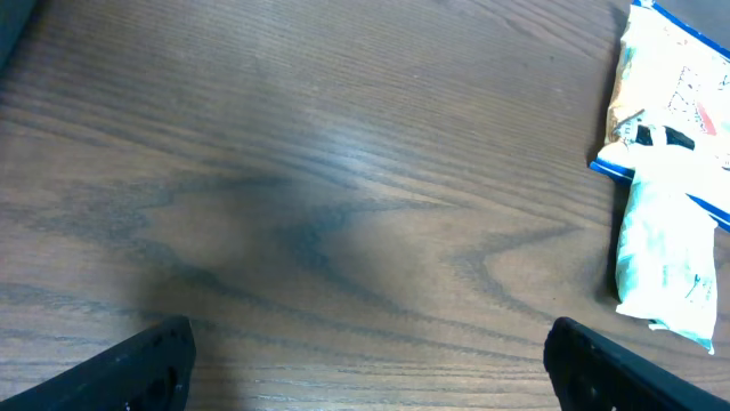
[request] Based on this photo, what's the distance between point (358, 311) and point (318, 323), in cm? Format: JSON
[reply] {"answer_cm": 2.3}
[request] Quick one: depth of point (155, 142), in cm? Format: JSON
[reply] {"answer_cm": 19.4}
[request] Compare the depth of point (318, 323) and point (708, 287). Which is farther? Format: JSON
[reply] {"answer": "point (708, 287)"}
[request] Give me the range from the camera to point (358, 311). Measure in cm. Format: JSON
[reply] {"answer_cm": 20.3}
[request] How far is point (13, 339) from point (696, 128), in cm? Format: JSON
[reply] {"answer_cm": 46.6}
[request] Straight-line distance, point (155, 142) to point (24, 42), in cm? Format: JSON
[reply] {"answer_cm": 7.9}
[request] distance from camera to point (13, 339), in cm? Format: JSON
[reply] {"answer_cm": 15.0}
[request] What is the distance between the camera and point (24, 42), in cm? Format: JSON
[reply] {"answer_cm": 18.6}
